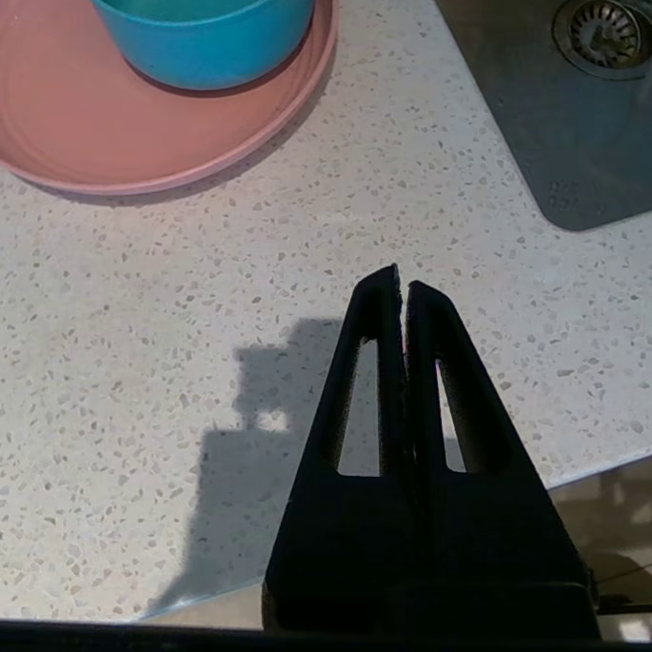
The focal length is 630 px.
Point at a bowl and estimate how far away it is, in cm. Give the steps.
Pixel: (206, 25)
Edges: (106, 28), (306, 28)
Apparent span = 306 - 106 = 200 px
Real span ≈ 9.5 cm
Distance from the camera = focal length × real span / apparent span = 630 × 9.5 / 200 = 29.9 cm
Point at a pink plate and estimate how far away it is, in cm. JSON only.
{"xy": [95, 131], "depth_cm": 31.4}
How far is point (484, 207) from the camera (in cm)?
28.8
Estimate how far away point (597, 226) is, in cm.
28.5
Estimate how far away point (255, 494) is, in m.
0.246
